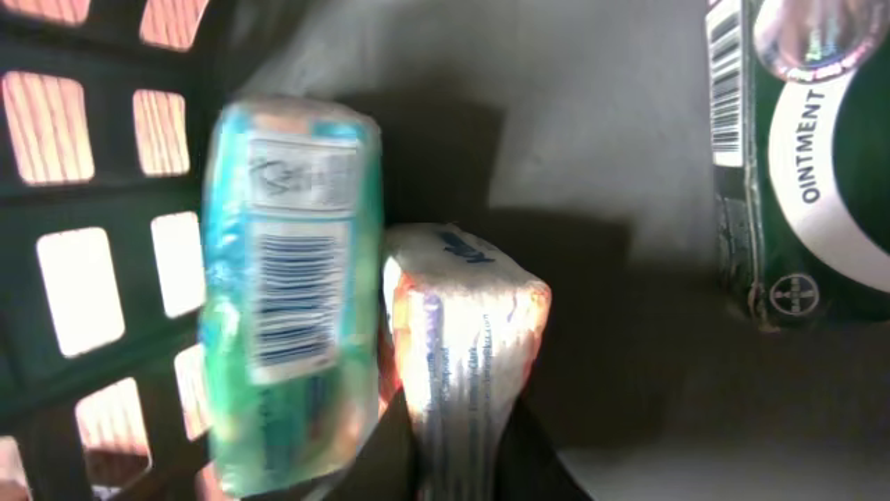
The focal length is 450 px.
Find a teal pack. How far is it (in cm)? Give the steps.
Position in the image: (285, 291)
Opposite edges: (207, 296), (378, 299)
Apparent span = √((378 − 207)² + (299 − 296)²) = 171 px
Physical span ≈ 3.2 cm
Distance = focal length × physical span / apparent span = 450 × 3.2 / 171 = 8.4 cm
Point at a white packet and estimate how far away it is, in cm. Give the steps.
Position in the image: (466, 347)
Opposite edges: (398, 361), (533, 361)
Apparent span = 533 − 398 = 135 px
Physical span ≈ 2.2 cm
Distance = focal length × physical span / apparent span = 450 × 2.2 / 135 = 7.3 cm
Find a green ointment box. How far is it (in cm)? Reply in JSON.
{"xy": [805, 153], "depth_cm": 7.6}
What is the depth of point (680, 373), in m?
0.11
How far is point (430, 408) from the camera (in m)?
0.07
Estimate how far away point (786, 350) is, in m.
0.10
